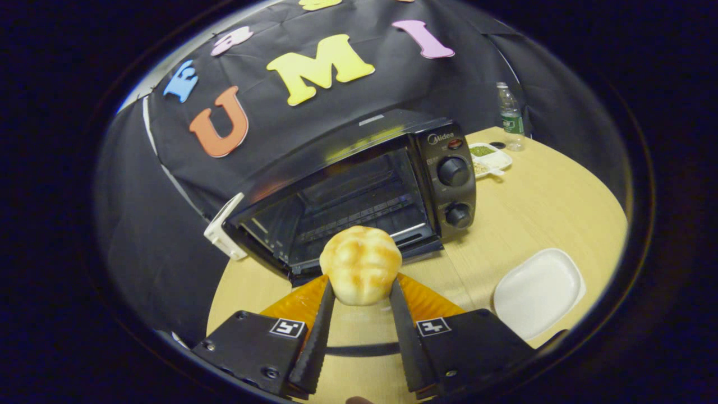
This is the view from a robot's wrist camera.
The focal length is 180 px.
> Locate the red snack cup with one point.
no red snack cup in view
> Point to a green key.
not in view
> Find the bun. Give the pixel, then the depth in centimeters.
(360, 264), 12.9 cm
